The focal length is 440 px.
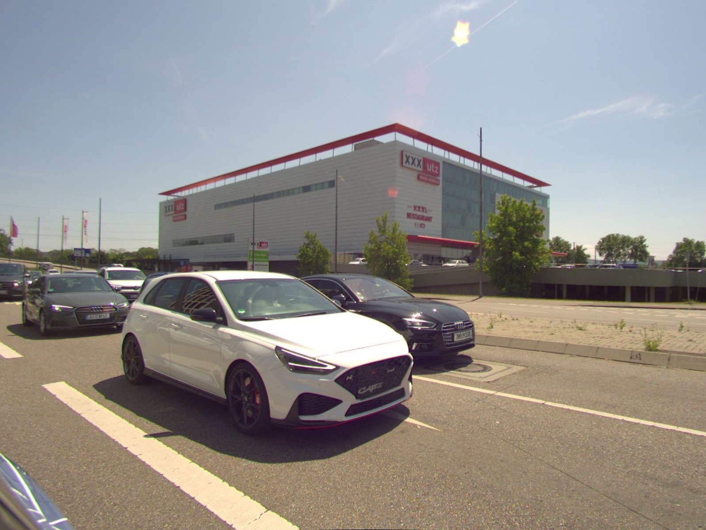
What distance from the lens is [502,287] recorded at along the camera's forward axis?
34.7 metres

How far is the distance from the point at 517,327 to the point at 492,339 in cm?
208

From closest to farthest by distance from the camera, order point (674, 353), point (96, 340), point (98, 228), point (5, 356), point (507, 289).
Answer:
point (674, 353) → point (5, 356) → point (96, 340) → point (507, 289) → point (98, 228)

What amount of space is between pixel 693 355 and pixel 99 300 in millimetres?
11715

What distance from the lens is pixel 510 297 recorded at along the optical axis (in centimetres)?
3296

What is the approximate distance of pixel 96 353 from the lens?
810 centimetres

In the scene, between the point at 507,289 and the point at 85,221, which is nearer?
the point at 507,289

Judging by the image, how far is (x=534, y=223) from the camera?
1277 inches

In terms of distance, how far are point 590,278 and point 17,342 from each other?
34.3 metres

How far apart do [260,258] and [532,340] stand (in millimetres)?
51421

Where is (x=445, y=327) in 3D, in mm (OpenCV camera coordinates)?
(1434, 931, 6735)

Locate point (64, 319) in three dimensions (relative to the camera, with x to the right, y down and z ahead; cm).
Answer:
(-632, 117, 998)

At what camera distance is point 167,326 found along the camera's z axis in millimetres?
4980

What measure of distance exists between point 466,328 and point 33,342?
8.97m

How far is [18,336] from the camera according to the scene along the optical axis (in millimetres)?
10519

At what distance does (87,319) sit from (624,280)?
3472cm

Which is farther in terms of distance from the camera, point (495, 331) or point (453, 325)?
point (495, 331)

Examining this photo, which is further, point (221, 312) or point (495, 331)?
point (495, 331)

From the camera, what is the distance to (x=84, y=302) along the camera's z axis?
33.7 ft

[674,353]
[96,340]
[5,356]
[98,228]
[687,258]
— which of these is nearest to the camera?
[674,353]

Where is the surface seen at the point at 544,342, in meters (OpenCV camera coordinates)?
(3.42, 1.33, 7.70)

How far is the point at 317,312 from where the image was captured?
5158 mm

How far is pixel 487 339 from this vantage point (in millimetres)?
8488
